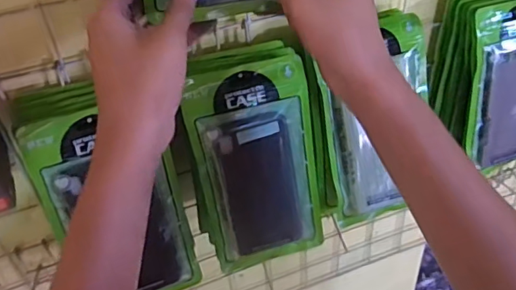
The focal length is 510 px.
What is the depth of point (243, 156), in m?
0.478
